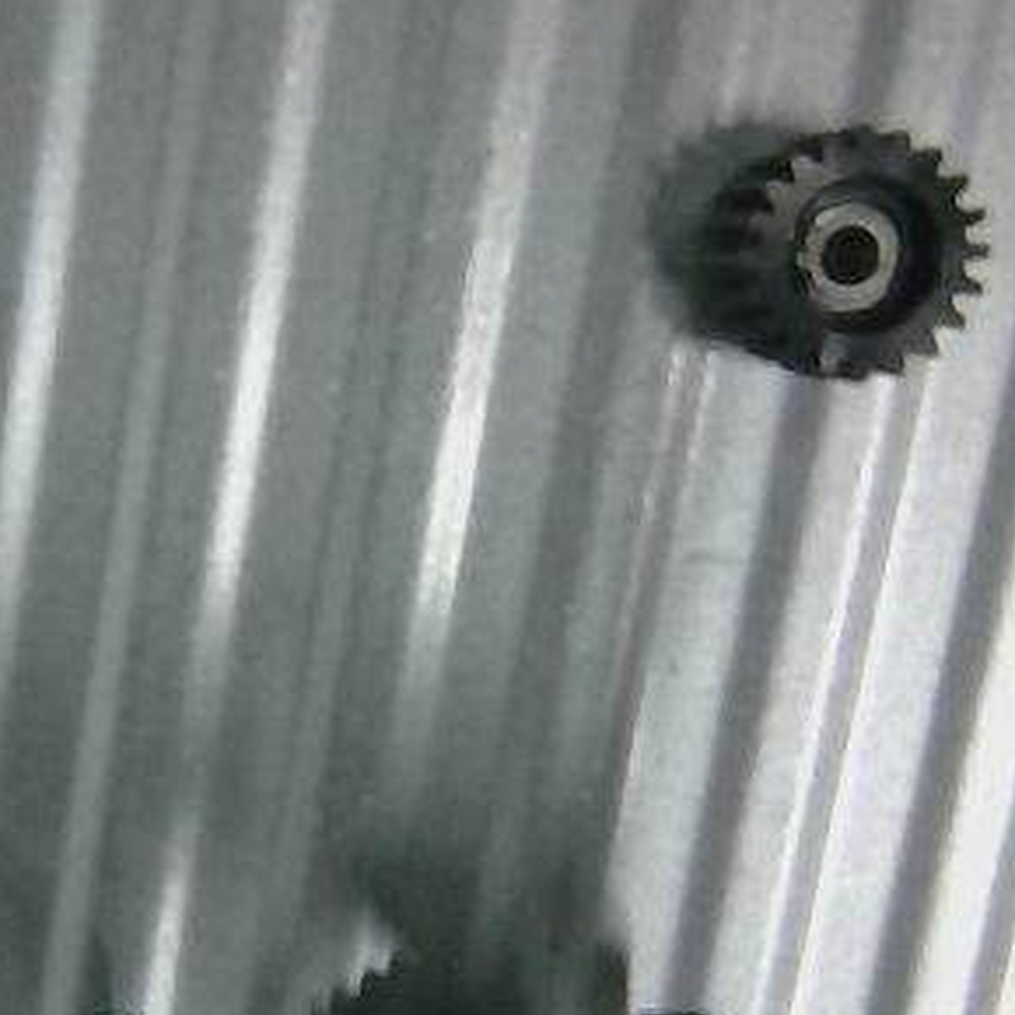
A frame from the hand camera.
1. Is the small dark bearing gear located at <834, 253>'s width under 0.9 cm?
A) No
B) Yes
A) No
